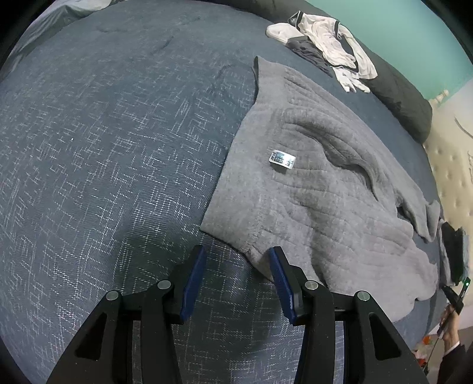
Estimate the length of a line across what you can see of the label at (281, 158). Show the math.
True span: about 2.3 cm
Endpoints: (270, 155), (294, 163)
Span in the image = sqrt((294 - 270)^2 + (163 - 155)^2) = 25 px
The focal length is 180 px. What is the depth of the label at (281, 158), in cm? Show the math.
Depth = focal length * true span / span in the image = 180 * 2.3 / 25 = 16.6 cm
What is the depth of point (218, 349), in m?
0.104
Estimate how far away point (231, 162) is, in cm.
15.4
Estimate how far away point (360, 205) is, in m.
0.184
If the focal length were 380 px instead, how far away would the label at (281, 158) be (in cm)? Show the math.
Depth = focal length * true span / span in the image = 380 * 2.3 / 25 = 35.0 cm
